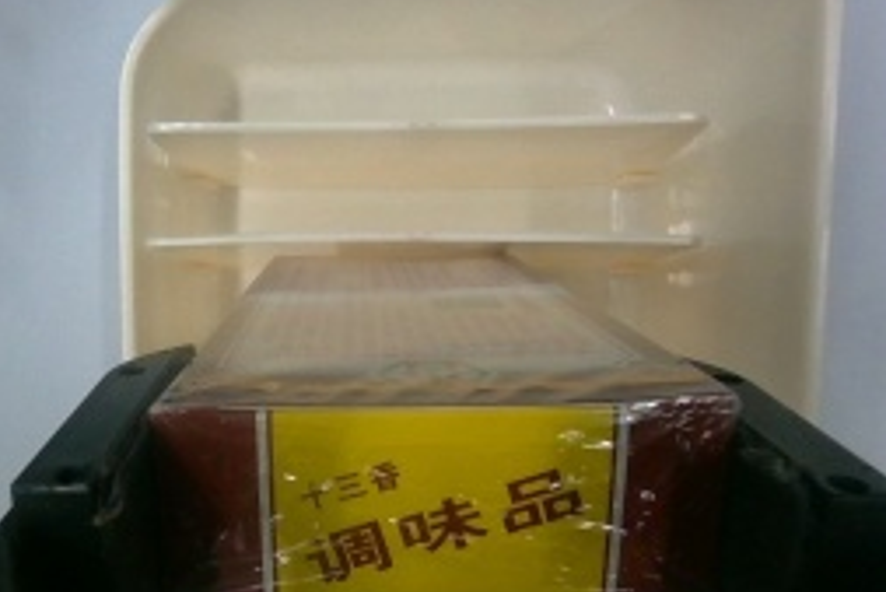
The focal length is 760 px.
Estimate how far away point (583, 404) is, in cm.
7.6
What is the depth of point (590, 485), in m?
0.08
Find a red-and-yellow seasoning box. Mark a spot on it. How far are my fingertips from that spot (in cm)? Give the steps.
Where the fingertips would meet: pixel (402, 415), depth ≈ 11.2 cm
Red-and-yellow seasoning box: pixel (439, 446), depth ≈ 7.6 cm
Ahead = object depth - fingertip depth = 7.6 - 11.2 = -3.6 cm
Right of the fingertips ≈ 0.1 cm
Down from the fingertips ≈ 0.1 cm
Straight-line distance = √(ahead² + right² + down²) = √((-3.6)² + 0.1² + 0.1²) = 3.6 cm
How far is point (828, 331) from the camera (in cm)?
22.7
